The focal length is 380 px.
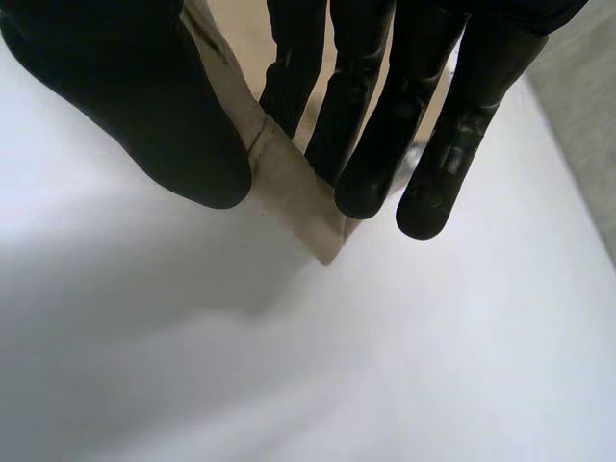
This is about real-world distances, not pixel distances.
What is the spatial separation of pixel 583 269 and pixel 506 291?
234mm

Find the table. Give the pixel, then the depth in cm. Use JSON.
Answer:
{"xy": [289, 384], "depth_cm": 21.5}

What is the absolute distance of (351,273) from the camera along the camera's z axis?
0.269m

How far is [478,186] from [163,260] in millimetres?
354

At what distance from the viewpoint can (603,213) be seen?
591 mm

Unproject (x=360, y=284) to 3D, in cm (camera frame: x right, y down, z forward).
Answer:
(4.0, 4.0, 27.0)

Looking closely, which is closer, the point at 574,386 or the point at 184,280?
the point at 184,280

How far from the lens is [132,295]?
186mm

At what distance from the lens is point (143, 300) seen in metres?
0.188

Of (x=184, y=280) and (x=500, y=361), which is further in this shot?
(x=500, y=361)

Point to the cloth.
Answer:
(295, 189)

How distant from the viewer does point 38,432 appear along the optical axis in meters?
0.152

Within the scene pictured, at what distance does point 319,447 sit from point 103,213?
17.3 centimetres

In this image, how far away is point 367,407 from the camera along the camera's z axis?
0.783ft

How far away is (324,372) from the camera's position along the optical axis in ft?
0.754

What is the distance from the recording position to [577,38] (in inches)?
23.06

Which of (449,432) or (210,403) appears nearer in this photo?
(210,403)

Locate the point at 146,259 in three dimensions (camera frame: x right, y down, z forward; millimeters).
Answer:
(-81, 16, 195)

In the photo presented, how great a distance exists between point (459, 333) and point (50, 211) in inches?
11.73
